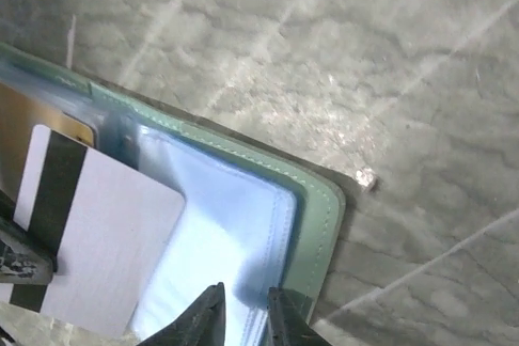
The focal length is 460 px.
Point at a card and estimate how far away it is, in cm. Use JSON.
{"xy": [95, 210], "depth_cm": 16.7}
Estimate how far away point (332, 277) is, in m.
0.14
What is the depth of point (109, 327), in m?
0.20
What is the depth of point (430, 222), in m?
0.12
